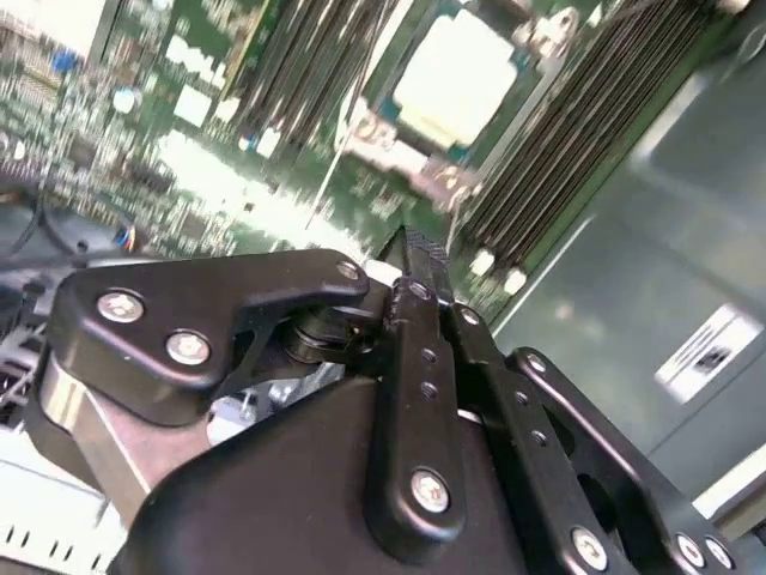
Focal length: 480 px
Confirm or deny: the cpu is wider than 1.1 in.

yep

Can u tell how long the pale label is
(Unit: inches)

1.3 in

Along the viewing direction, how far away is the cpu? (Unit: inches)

8.2 in

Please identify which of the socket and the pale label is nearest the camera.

the pale label

